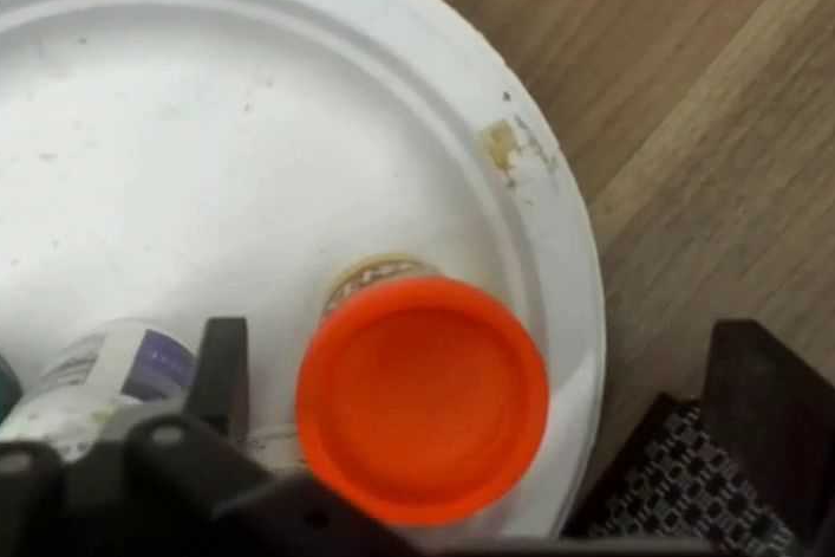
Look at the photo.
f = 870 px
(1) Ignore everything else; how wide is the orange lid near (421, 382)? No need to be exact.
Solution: Around 49 mm.
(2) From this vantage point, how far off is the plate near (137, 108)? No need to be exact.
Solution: Around 209 mm.
